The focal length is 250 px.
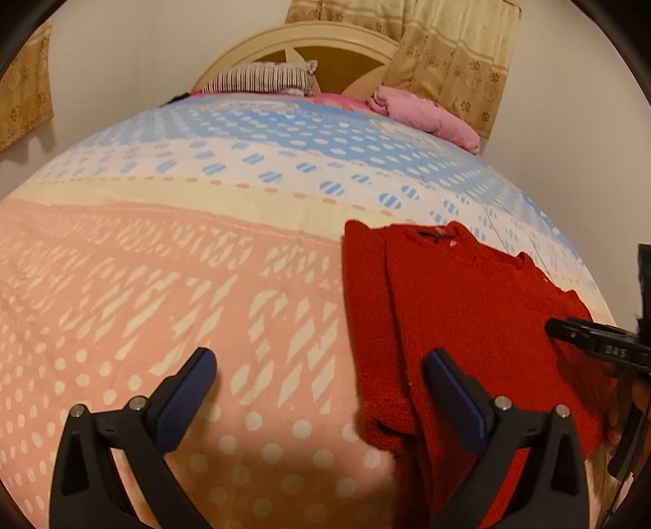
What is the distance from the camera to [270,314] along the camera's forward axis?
0.145m

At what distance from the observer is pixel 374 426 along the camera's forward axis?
100 millimetres

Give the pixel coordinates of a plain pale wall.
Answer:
[133,52]

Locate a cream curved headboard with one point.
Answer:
(308,37)

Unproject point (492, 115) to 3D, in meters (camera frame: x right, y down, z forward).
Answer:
(1.148, -1.038, 1.212)

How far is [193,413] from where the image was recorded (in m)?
0.075

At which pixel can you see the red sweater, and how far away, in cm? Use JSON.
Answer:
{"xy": [455, 309], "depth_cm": 16.0}

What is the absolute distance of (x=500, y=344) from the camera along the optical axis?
144 millimetres

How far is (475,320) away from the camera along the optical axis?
156mm

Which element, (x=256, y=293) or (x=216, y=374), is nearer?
(x=216, y=374)

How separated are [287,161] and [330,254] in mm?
200

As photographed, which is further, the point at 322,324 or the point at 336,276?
the point at 336,276

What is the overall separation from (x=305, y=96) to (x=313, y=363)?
4.399 ft

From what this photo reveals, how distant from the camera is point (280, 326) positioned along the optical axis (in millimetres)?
140

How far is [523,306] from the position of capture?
7.32 inches

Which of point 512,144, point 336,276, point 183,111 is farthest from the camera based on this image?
point 512,144

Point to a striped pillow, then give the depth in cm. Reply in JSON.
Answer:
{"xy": [264, 78], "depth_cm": 104.0}

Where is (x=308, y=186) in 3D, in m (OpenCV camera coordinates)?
(-0.019, -0.092, 0.283)

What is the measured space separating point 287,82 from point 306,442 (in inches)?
56.94

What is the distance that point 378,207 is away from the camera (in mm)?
279

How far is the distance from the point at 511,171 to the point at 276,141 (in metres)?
1.951
